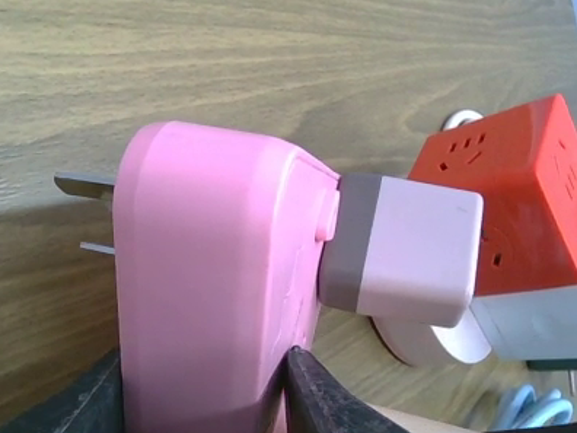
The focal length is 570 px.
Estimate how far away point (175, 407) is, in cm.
12.4
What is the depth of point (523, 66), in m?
0.476
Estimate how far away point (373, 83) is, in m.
0.302
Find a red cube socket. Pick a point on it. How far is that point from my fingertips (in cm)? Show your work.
Where the fingertips would meet: at (211, 359), depth ≈ 14.9 cm
Red cube socket: at (519, 156), depth ≈ 21.1 cm
Ahead = object depth − fingertip depth = 21.1 − 14.9 = 6.2 cm
Right of the fingertips ≈ 11.2 cm
Down from the fingertips ≈ -6.8 cm
Total distance = √(ahead² + right² + down²) = √(6.2² + 11.2² + (-6.8)²) = 14.5 cm
